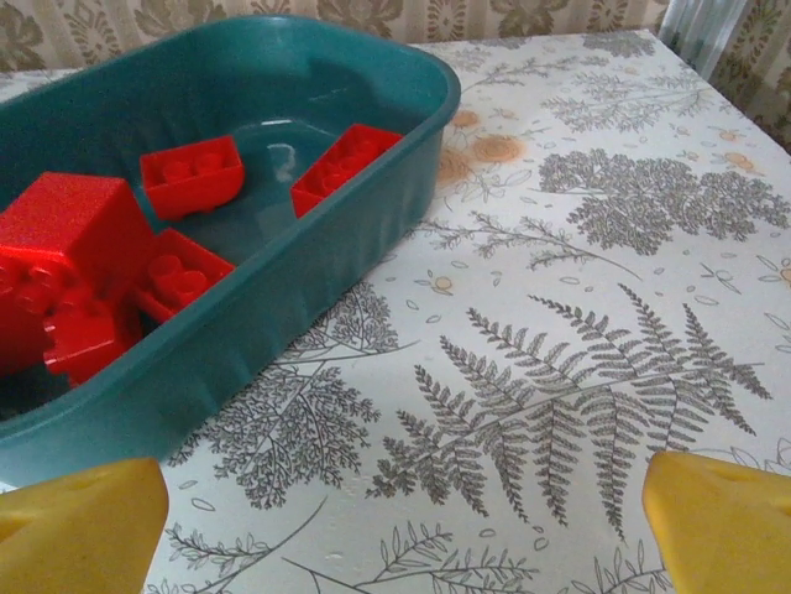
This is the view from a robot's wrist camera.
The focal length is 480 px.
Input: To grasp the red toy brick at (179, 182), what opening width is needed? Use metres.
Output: approximately 0.05 m
